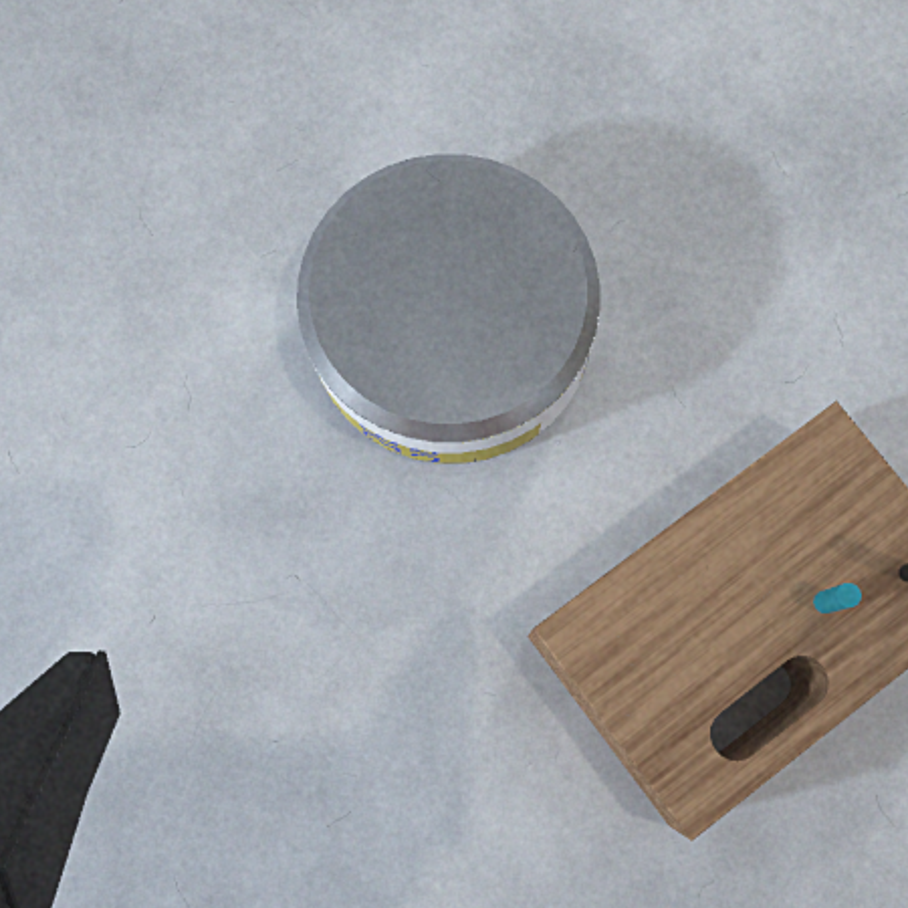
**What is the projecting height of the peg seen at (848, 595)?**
approx. 19 millimetres

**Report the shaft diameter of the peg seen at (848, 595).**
approx. 6 millimetres

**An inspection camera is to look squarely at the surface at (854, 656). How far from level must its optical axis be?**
approx. 90 degrees

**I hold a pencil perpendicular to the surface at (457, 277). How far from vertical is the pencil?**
approx. 0 degrees

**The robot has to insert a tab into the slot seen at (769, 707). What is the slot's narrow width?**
approx. 13 millimetres

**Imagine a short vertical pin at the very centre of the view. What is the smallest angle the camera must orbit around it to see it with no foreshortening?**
approx. 77 degrees

